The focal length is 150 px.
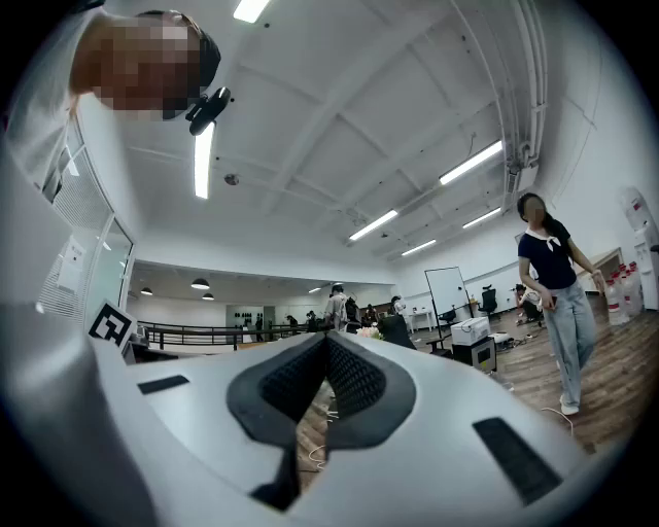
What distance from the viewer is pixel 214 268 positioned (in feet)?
8.720

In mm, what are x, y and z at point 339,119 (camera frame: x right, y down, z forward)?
(152, -2218, 1979)

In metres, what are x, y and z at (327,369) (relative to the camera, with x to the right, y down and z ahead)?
(-0.001, 0.081, 0.100)

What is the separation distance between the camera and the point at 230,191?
291.9 centimetres

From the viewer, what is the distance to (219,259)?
9.092 feet

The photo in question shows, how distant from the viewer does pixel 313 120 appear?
1.899 metres

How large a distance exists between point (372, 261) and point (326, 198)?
326.1 centimetres

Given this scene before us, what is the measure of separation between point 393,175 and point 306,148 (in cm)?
188.4

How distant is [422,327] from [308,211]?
6031 mm

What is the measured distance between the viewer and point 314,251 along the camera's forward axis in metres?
4.349

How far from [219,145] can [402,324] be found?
4091 mm

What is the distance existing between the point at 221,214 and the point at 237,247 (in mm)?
886

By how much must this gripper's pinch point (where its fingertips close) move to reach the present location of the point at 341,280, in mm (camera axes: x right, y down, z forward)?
(357, 604, 4538)

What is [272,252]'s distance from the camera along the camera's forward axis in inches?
140.11

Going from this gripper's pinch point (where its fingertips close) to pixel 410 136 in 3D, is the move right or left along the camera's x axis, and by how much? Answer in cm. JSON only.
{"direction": "right", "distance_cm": 142.7}

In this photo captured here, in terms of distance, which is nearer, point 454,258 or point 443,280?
point 443,280

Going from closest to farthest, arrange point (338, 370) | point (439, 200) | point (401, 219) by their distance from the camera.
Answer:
point (338, 370) < point (439, 200) < point (401, 219)

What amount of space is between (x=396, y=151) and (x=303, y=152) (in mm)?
1733

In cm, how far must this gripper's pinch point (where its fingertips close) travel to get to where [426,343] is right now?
221.3

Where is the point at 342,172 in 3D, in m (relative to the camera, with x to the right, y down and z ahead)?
(0.259, -1.778, 2.937)

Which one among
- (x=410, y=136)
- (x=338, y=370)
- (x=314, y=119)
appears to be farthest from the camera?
(x=410, y=136)

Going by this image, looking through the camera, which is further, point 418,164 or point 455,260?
point 455,260

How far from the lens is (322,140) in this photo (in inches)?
90.69

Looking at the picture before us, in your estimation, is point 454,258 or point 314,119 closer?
point 314,119

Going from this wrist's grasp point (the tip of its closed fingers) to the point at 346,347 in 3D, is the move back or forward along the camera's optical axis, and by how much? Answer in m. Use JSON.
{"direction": "back", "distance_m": 0.018}

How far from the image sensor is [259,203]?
3386 millimetres

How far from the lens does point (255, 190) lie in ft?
9.982
